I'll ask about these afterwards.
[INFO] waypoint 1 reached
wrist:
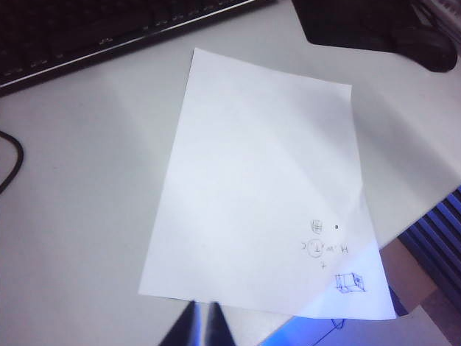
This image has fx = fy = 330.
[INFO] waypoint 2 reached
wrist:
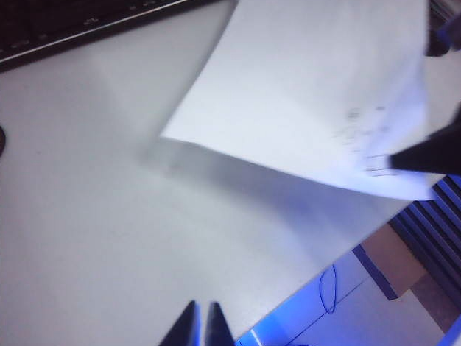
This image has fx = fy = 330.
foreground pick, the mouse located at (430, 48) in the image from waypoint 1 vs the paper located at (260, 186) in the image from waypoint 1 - The paper
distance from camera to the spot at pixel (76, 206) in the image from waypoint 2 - 27.2 centimeters
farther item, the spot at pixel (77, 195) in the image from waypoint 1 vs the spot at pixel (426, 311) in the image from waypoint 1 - The spot at pixel (426, 311) in the image from waypoint 1
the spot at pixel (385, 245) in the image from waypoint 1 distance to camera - 33.3 centimeters
